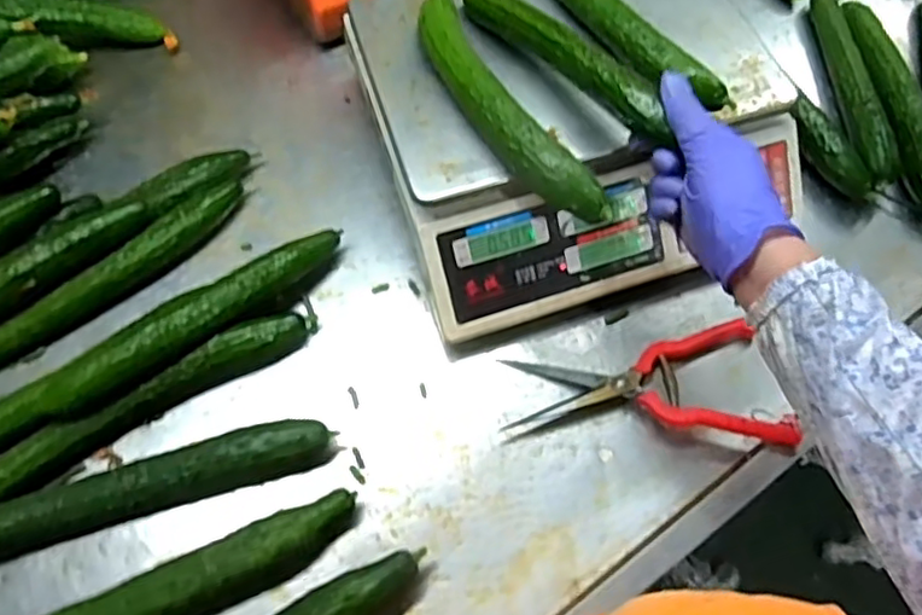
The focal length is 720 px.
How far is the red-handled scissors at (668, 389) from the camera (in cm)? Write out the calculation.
Opposite edges: (499, 429), (802, 440)
True size across the view ~ 23.6 cm
Size in pixels = sqrt((802 - 499)**2 + (440 - 429)**2) = 303 px
Distance from the camera = focal length * true size / size in pixels = 720 * 23.6 / 303 = 56.1 cm
